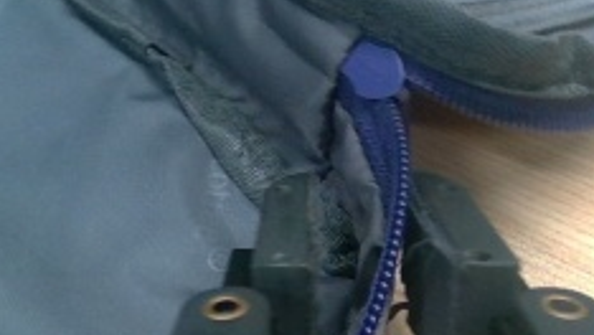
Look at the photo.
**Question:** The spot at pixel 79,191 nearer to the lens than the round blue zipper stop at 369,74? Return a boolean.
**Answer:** False

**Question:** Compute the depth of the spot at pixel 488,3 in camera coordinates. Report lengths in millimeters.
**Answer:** About 112 mm.

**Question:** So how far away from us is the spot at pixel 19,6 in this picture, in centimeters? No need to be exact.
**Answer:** Maybe 18 cm.

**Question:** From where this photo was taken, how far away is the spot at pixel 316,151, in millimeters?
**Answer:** 111 mm from the camera.

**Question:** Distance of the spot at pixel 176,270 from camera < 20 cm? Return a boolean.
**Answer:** True

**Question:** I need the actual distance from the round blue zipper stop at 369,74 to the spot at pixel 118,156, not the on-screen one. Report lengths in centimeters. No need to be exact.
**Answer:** Close to 7 cm.

